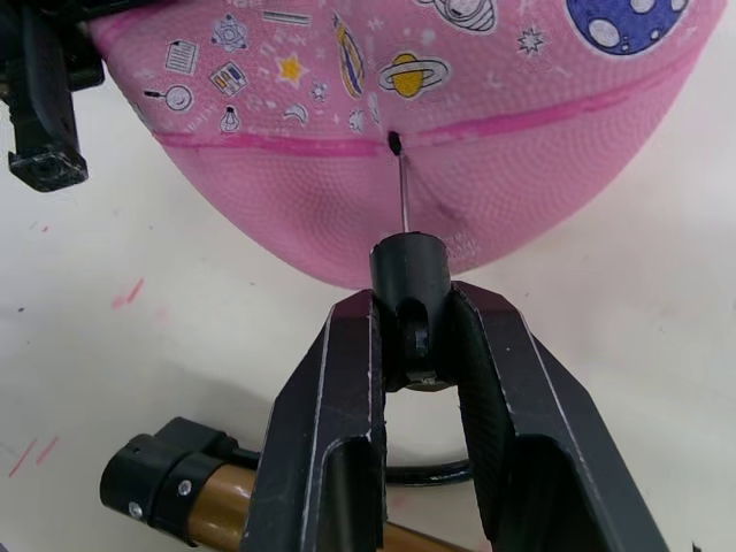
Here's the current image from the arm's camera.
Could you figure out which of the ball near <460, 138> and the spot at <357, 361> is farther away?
I'd go with the ball near <460, 138>.

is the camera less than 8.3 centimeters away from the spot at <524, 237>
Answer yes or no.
no

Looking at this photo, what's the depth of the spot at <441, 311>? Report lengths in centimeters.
Depth: 8.8 centimeters.

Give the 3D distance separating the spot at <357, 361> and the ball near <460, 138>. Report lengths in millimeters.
approx 64 millimeters

